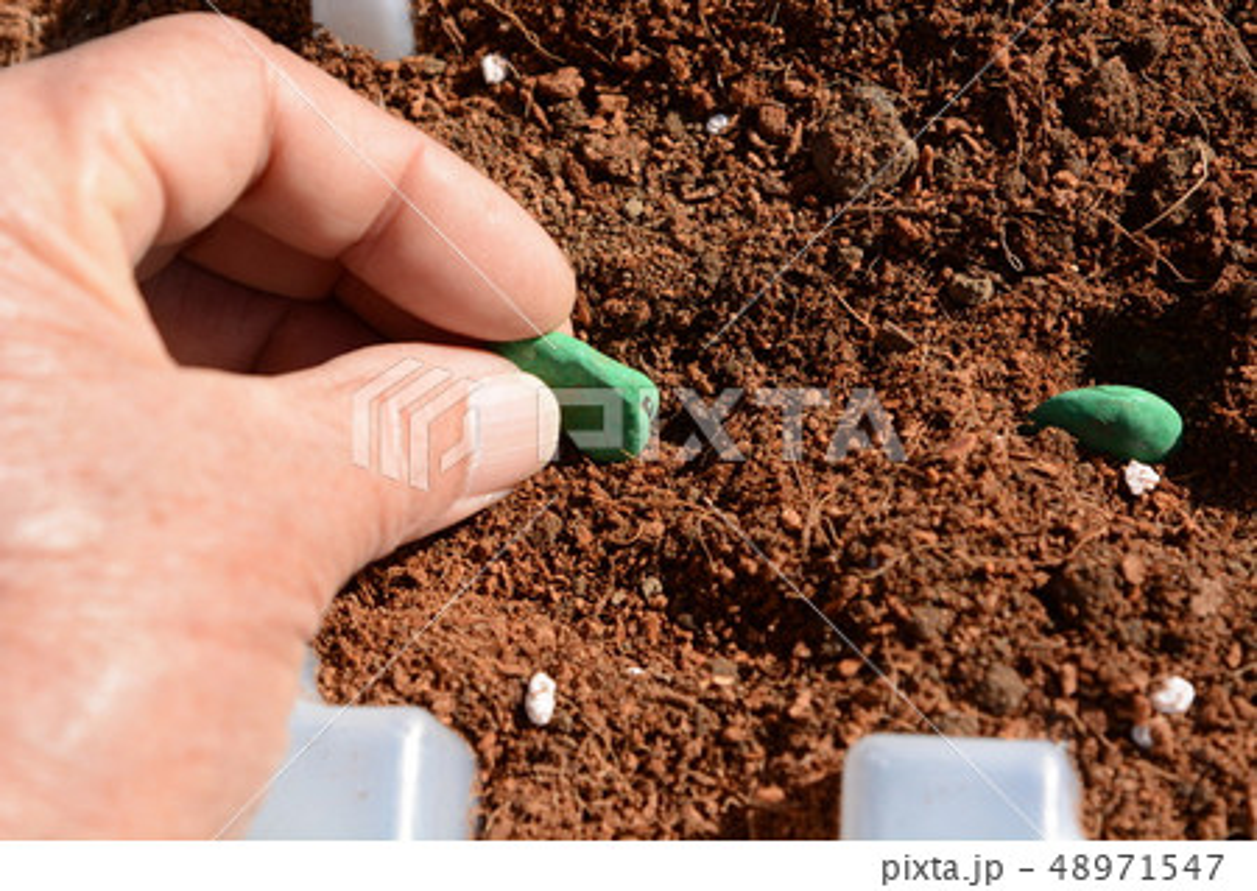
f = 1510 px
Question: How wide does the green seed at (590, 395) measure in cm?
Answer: 1

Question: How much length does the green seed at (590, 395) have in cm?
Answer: 2

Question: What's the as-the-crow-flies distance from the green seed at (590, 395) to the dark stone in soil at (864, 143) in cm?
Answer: 5

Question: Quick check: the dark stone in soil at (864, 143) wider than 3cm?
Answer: no

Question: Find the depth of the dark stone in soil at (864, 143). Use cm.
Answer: 19

